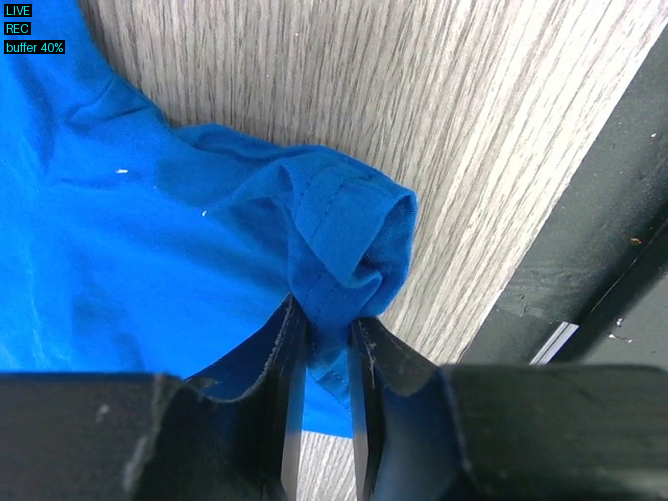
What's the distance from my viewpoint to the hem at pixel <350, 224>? about 4.1 inches
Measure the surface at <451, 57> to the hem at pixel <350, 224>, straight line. about 1.8 inches
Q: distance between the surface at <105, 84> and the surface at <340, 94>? about 2.4 inches
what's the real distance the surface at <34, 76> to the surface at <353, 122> about 3.3 inches
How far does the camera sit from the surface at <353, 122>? about 4.3 inches
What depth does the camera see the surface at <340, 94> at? about 4.1 inches
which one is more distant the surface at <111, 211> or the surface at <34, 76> the surface at <111, 211>
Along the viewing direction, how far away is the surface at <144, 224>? about 5.1 inches
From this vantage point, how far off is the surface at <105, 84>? about 4.1 inches
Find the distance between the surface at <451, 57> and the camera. about 3.8 inches
